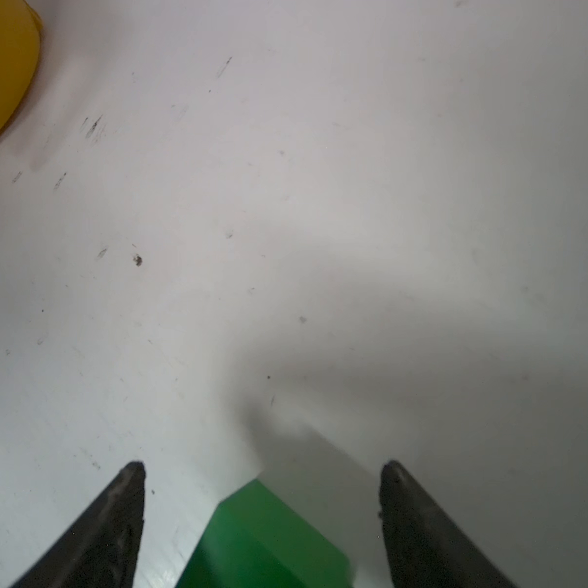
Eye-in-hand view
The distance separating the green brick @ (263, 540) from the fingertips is 0.016 meters.
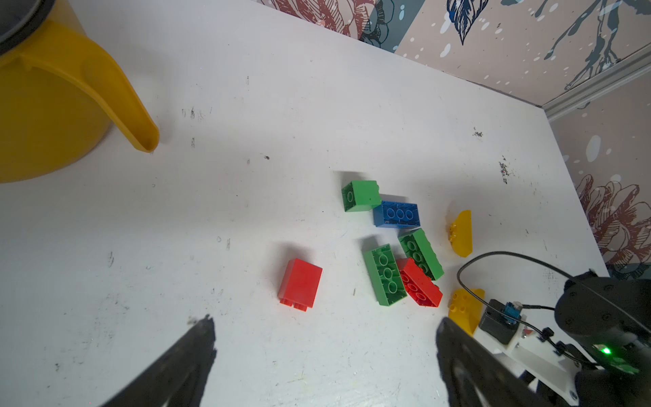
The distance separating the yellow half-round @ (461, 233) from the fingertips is 0.325 meters.
